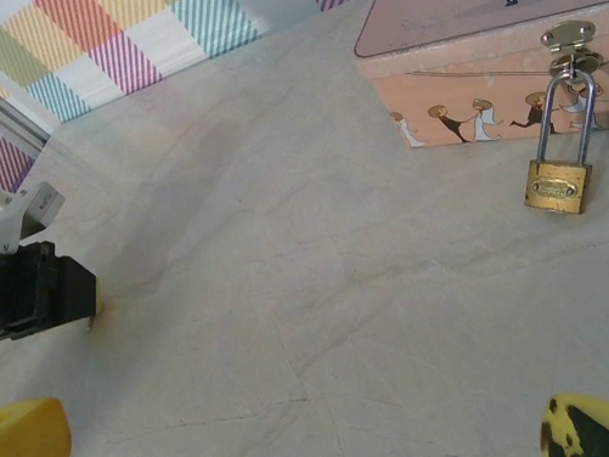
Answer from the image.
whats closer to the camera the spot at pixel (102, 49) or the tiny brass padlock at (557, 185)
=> the tiny brass padlock at (557, 185)
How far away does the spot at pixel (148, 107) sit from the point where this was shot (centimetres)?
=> 66 cm
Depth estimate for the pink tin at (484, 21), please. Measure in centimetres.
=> 26 cm
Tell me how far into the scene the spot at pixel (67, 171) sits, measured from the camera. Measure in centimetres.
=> 69 cm
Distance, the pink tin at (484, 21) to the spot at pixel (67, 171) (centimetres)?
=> 62 cm
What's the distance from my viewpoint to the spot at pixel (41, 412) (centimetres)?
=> 8 cm
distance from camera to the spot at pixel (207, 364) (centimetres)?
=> 34 cm
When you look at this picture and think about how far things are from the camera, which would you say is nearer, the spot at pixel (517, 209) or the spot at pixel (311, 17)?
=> the spot at pixel (517, 209)
